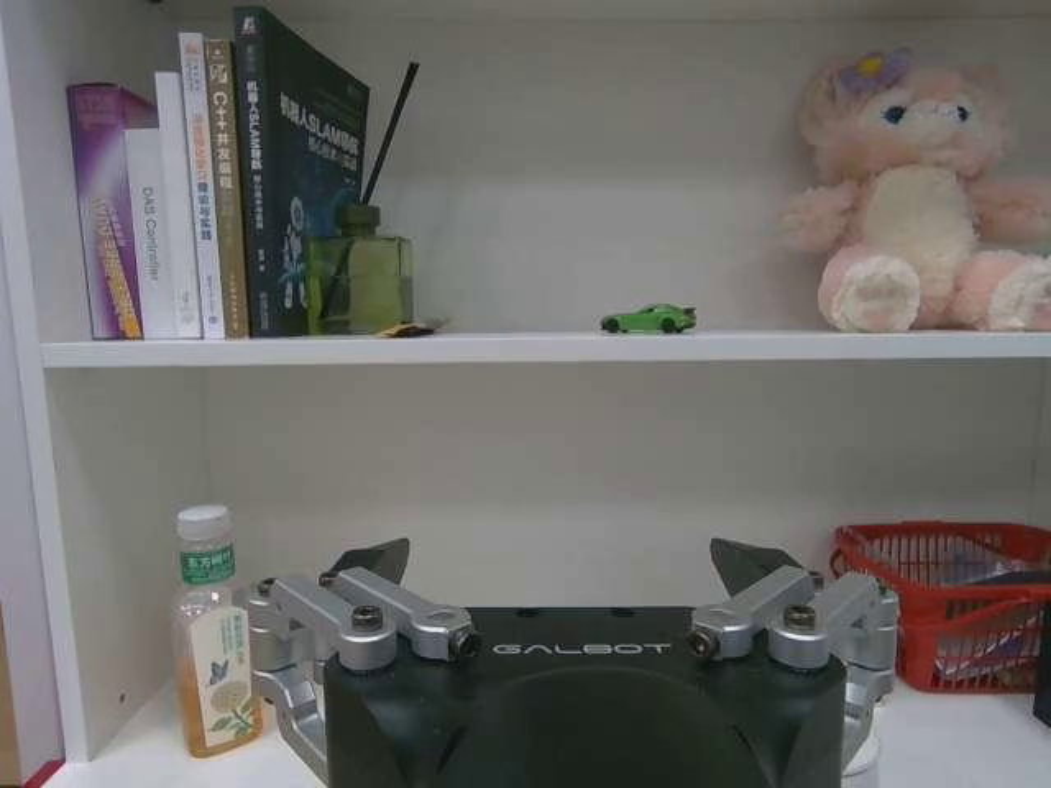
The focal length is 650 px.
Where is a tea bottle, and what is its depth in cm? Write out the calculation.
Location: (215, 652)
Edges: (191, 507), (227, 751)
Span in the image = √((227 - 191)² + (751 - 507)²) = 247 px
True span ≈ 20.8 cm
Distance = focal length · true span / span in the image = 650 · 20.8 / 247 = 54.7 cm
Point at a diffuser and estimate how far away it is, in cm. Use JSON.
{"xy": [358, 271], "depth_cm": 58.4}
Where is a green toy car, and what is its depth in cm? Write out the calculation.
Location: (649, 320)
Edges: (601, 319), (697, 319)
Span in the image = 697 - 601 = 96 px
True span ≈ 8.1 cm
Distance = focal length · true span / span in the image = 650 · 8.1 / 96 = 54.8 cm
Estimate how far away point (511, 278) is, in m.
0.711
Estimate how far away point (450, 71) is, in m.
0.677
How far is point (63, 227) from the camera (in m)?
0.504
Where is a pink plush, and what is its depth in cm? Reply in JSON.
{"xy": [912, 204], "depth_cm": 58.2}
